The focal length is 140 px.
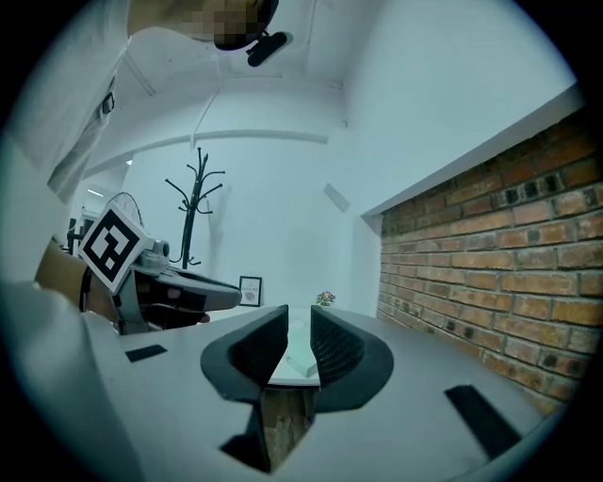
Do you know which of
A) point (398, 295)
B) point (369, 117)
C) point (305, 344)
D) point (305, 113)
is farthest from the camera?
point (305, 113)

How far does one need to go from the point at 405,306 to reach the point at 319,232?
2.307 feet

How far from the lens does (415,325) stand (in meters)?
0.480

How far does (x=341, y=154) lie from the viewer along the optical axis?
3.347 feet

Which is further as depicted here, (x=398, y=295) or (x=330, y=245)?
(x=330, y=245)

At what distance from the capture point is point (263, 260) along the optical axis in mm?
972

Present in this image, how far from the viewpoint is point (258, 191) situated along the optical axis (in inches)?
41.14

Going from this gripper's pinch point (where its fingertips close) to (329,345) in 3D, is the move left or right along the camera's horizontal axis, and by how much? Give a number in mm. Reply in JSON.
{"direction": "right", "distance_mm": 26}

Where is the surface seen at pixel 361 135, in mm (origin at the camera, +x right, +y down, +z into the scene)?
(434, -731, 847)

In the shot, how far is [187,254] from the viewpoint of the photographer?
0.734 metres

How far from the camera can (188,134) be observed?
1017mm

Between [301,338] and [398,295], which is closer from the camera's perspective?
[301,338]

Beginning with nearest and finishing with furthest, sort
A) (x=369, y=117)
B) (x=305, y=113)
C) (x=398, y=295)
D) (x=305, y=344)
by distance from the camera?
(x=305, y=344) → (x=398, y=295) → (x=369, y=117) → (x=305, y=113)

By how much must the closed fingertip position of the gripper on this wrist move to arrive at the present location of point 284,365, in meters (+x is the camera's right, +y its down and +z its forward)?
(-0.050, 0.389, 0.281)

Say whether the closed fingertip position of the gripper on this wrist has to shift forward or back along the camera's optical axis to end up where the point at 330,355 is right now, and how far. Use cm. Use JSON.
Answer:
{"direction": "back", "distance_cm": 3.2}

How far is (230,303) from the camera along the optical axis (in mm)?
144

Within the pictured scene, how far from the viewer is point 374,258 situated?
2.842 ft

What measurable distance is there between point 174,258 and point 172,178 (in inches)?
29.50

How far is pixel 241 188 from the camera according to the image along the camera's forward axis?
40.88 inches

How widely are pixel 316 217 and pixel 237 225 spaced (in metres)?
0.581

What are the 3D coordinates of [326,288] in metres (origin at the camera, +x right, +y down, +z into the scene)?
(0.183, 0.368, 0.969)

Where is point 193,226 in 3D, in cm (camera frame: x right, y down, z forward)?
(-84.1, -8.2, 96.4)

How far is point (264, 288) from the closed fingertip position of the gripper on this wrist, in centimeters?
92.3

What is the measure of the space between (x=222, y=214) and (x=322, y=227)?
762mm

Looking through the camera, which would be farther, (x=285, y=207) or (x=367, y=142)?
(x=285, y=207)

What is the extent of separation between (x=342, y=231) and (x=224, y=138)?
53.84 inches

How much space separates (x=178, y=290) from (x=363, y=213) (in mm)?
909
